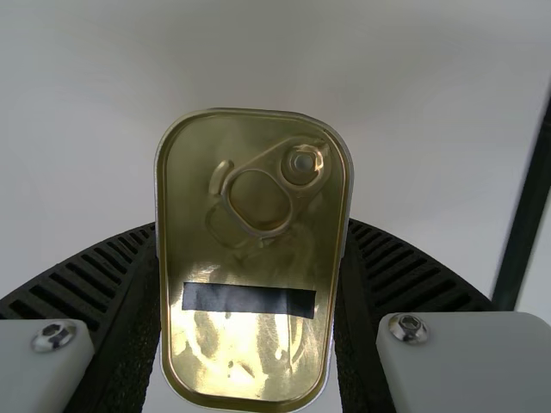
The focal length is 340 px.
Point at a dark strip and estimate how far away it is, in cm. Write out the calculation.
Position in the image: (248, 299)
Endpoints: (182, 295), (314, 304)
Size in the image = sqrt((314 - 182)^2 + (304 - 295)^2) = 132 px
Actual size ≈ 3.9 cm
Depth = focal length * actual size / size in the image = 340 * 3.9 / 132 = 10.0 cm
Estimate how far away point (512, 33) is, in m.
0.187
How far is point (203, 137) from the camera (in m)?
0.092
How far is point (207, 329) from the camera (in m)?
0.100
